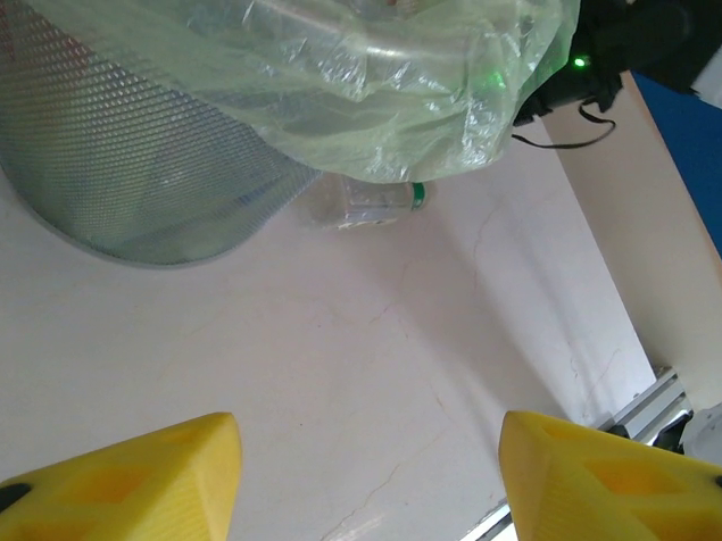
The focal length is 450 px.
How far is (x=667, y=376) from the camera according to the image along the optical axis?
0.709 meters

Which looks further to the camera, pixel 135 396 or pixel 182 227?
pixel 135 396

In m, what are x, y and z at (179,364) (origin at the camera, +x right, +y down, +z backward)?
(-0.136, 0.070, -0.335)

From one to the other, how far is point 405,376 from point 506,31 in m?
0.336

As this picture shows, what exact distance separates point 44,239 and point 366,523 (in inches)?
13.07

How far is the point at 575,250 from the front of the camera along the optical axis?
2.233 feet

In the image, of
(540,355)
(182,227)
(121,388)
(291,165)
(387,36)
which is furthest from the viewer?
(540,355)

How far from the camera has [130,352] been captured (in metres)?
0.320

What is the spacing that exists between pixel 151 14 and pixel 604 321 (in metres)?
0.702

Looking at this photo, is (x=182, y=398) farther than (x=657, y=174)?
No

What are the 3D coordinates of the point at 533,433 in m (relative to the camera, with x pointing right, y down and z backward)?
(0.030, 0.029, -0.078)

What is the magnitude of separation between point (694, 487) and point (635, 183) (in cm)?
79.7

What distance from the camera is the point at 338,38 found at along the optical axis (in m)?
0.121

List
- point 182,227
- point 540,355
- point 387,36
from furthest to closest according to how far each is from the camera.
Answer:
point 540,355, point 182,227, point 387,36

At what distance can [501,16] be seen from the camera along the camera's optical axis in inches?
6.53

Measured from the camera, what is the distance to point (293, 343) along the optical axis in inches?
15.33

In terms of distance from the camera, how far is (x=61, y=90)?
168mm

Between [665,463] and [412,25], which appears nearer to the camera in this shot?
[665,463]

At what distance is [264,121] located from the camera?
6.28 inches

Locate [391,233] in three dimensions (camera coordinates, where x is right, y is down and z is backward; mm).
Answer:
(34, -41, -491)

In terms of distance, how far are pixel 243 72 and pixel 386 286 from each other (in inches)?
13.75

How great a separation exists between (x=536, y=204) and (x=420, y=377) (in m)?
0.360

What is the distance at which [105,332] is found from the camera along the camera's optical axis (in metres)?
0.316
